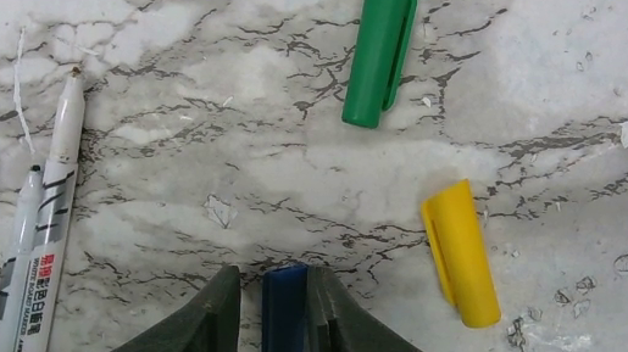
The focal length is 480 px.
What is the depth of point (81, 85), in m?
0.16
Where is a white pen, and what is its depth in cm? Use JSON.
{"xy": [43, 275], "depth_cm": 16.4}
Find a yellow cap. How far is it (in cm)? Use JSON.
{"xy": [449, 216], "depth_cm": 13.2}
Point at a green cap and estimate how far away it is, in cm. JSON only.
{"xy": [389, 1], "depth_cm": 12.9}
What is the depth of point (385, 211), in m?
0.15
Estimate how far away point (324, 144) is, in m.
0.15
